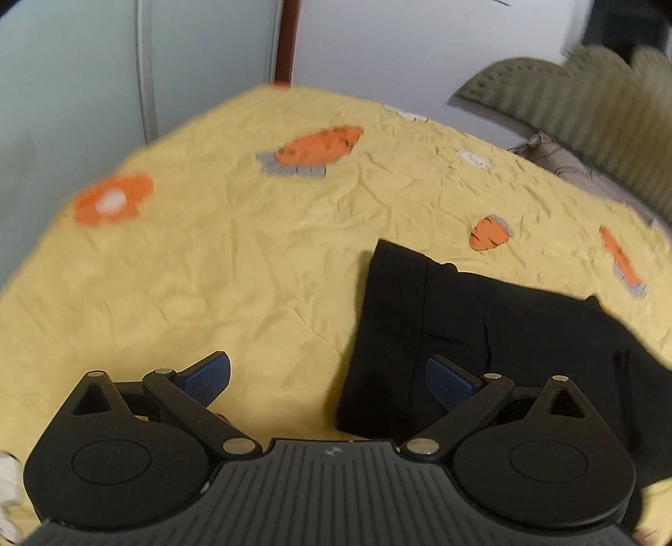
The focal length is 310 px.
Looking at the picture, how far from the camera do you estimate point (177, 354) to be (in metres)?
0.191

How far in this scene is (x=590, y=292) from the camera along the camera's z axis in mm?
323

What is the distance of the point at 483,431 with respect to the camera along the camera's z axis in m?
0.062

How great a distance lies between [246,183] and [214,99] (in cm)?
72.5

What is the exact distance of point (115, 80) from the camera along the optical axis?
415mm

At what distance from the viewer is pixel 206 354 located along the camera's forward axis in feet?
0.639

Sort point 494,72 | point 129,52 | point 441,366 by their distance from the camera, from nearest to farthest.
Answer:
1. point 441,366
2. point 129,52
3. point 494,72

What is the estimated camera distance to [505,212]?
40.5 cm

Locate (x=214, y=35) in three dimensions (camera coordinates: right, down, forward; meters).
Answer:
(-0.338, -0.704, 0.645)

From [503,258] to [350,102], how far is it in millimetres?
478

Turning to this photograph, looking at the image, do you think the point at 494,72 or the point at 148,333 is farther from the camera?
the point at 494,72

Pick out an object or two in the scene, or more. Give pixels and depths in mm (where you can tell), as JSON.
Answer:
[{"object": "ribbed olive cushion", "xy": [588, 97]}, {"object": "yellow bedsheet", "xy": [252, 261], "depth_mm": 256}, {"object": "black pants", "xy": [483, 336], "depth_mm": 235}]

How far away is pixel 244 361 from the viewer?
0.198m

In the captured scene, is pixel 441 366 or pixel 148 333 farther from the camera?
pixel 148 333

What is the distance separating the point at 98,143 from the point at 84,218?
343mm

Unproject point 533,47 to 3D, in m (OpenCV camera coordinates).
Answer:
(0.805, -0.924, 0.776)

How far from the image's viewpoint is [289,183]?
0.342m

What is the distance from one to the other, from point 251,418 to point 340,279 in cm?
13.6
